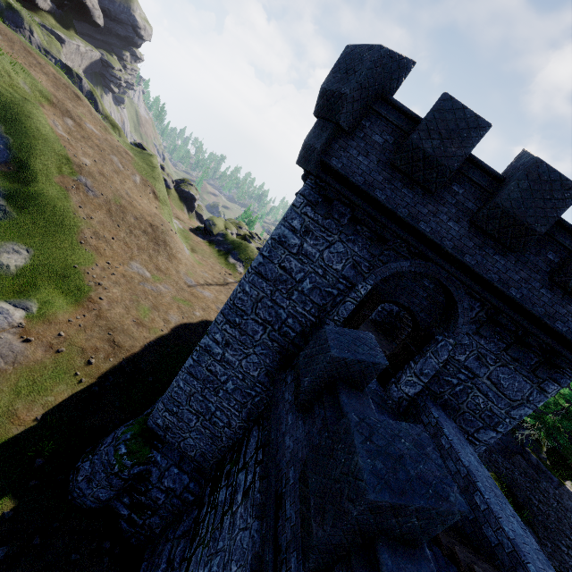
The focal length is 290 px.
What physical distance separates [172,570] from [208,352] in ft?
23.6

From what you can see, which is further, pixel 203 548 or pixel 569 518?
pixel 569 518

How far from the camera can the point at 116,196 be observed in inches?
1121

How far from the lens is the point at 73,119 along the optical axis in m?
31.7

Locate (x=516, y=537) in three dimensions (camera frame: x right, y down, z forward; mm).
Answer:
(4602, 5031, 5719)

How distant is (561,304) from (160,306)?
2277 centimetres

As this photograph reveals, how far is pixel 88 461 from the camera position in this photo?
1148cm

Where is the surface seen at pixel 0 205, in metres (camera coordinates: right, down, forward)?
(-20.27, -5.74, 20.30)

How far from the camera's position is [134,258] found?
25312 millimetres

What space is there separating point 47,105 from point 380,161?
127 ft

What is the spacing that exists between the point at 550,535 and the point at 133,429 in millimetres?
29908

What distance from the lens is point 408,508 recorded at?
3598 millimetres

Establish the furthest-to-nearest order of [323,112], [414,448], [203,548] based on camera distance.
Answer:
[203,548] → [323,112] → [414,448]

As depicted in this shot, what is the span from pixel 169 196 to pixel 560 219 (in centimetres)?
5818

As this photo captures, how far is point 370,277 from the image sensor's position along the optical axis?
878 centimetres

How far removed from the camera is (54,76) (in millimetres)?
34125

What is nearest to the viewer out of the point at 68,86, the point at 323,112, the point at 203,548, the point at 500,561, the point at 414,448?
the point at 414,448

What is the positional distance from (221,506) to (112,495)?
5.25m

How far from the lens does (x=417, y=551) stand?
392cm

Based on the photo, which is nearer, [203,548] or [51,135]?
[203,548]

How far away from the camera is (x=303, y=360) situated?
7.42m

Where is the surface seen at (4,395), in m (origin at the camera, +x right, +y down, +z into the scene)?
(-12.35, 4.79, 12.52)

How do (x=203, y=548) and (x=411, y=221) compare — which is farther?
(x=203, y=548)
